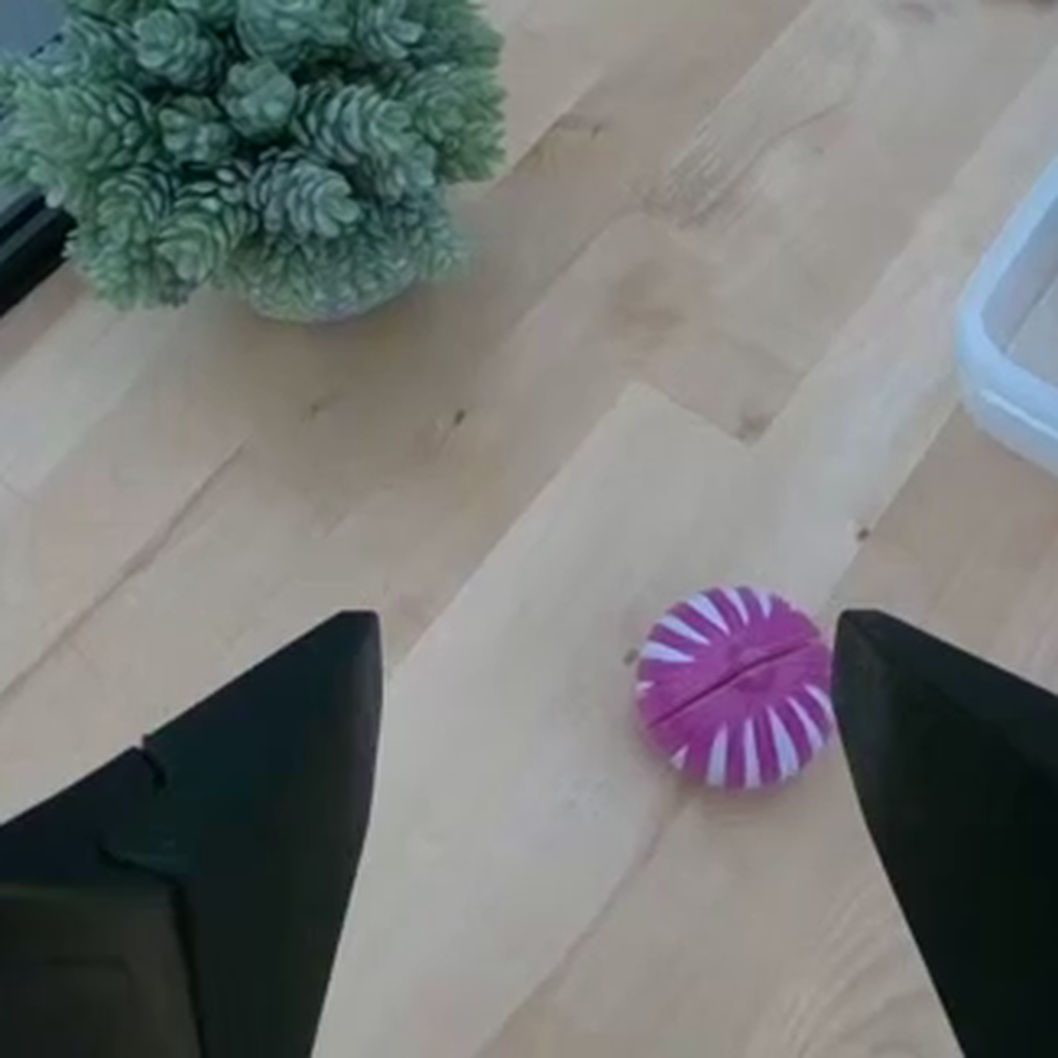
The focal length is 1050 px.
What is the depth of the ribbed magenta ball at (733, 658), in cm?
27.6
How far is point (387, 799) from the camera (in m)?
0.304
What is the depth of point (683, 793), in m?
0.300
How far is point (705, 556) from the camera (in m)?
0.331
